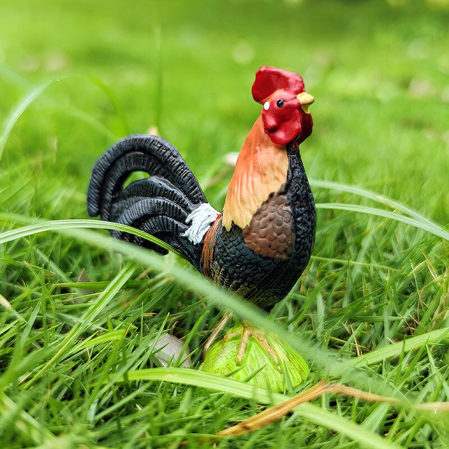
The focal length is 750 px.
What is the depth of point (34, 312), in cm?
20.6
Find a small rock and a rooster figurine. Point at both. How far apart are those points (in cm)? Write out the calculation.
Small rock: at (170, 351), depth: about 20.8 cm
Rooster figurine: at (249, 208), depth: about 19.2 cm
Offset across the image: about 4.5 cm
Depth offset = 20.8 - 19.2 = 1.6 cm
Distance = sqrt(offset across the image^2 + depth offset^2) = sqrt(4.5^2 + 1.6^2) = 4.8 cm
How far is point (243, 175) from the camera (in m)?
0.195
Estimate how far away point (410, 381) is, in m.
0.201
